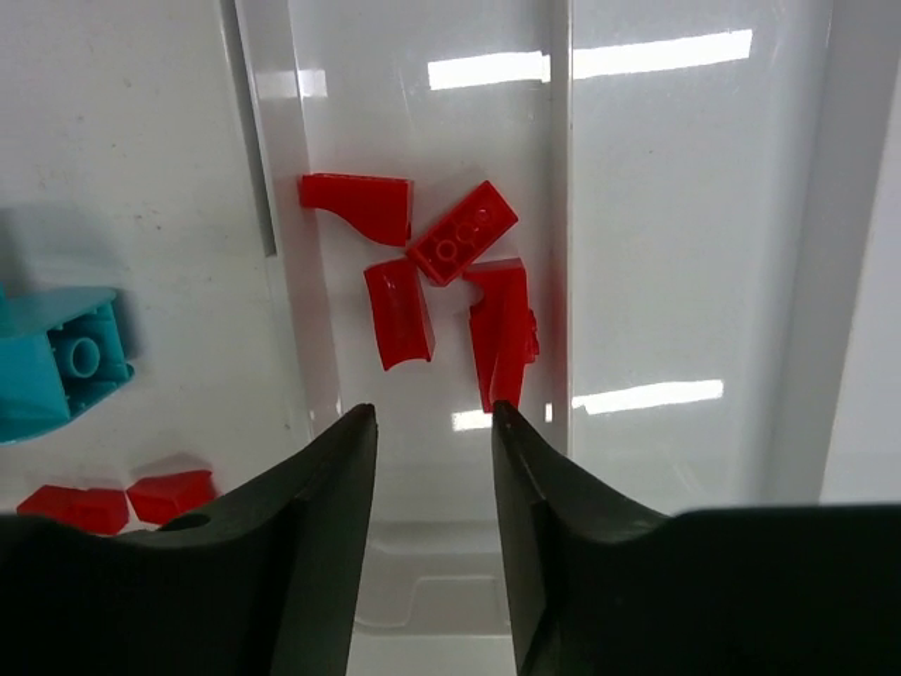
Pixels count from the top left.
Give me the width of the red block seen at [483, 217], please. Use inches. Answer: ~0.6 in
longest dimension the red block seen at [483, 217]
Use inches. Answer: ~1.3 in
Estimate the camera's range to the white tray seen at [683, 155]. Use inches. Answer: ~6.7 in
